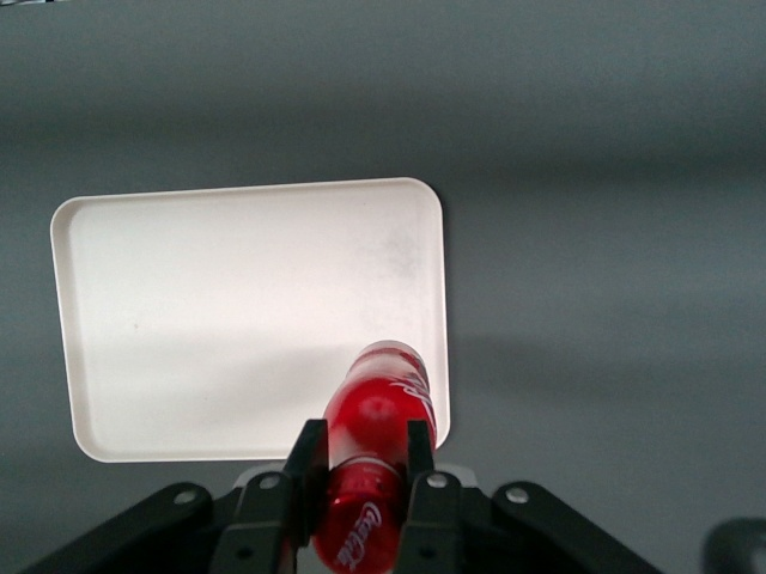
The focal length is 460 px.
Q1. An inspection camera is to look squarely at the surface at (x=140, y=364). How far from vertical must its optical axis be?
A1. 0 deg.

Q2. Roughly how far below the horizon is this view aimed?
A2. 84 deg.

